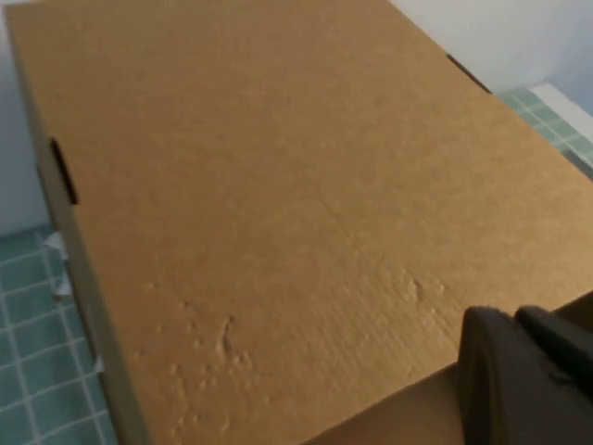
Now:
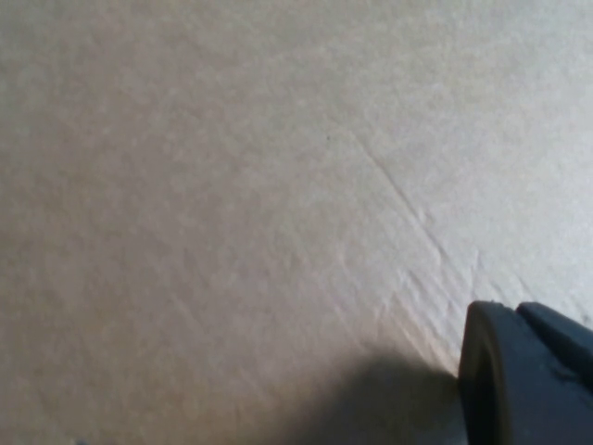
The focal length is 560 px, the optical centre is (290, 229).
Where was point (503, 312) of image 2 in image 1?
on the gripper
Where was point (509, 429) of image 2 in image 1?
on the gripper
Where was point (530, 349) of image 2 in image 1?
on the gripper
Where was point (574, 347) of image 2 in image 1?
on the gripper
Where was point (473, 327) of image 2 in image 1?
on the gripper
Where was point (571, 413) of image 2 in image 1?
on the gripper
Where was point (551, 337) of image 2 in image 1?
on the gripper
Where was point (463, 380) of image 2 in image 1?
on the gripper
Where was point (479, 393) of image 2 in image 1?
on the gripper
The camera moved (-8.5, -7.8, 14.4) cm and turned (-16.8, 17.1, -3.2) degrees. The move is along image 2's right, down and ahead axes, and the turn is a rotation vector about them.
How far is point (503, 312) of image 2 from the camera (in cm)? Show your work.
Match in image 1: it moves with the camera, so can't triangulate
Estimated depth ≈ 11.3 cm
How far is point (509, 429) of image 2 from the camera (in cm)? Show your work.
Match in image 1: it moves with the camera, so can't triangulate
Estimated depth ≈ 7.1 cm
